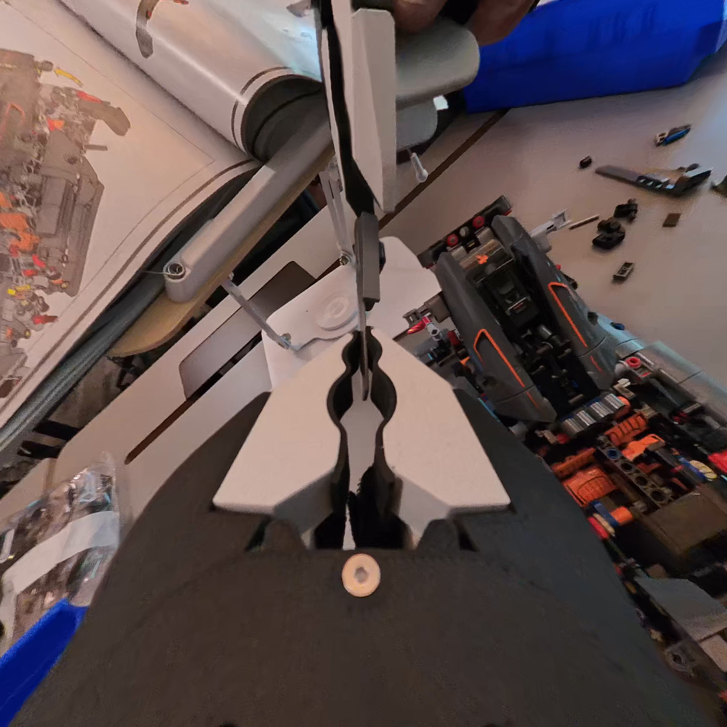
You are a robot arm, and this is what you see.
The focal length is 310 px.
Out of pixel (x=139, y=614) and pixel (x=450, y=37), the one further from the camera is pixel (x=450, y=37).
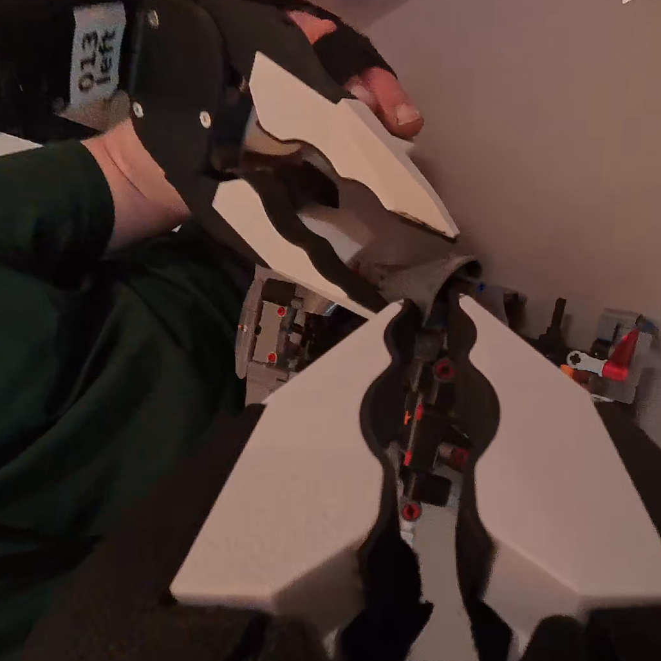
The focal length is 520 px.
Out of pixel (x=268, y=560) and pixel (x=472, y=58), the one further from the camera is pixel (x=472, y=58).
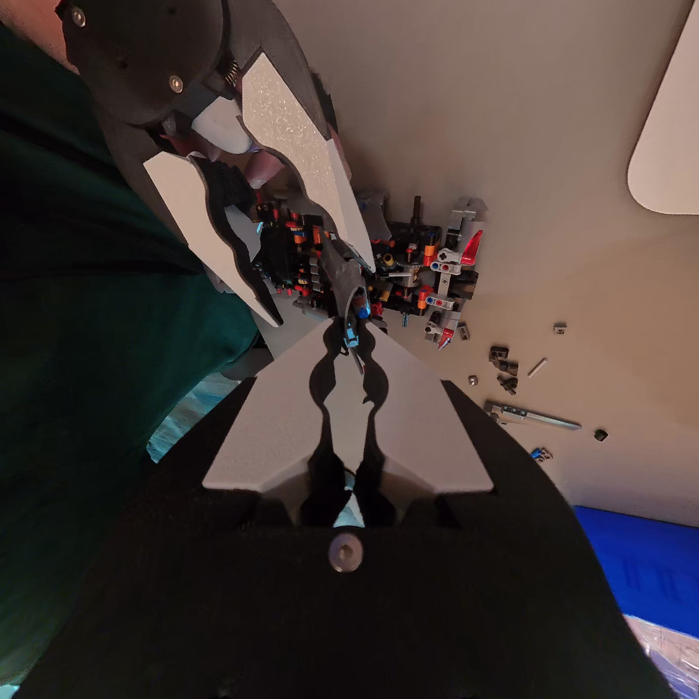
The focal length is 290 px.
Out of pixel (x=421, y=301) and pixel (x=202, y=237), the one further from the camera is pixel (x=421, y=301).
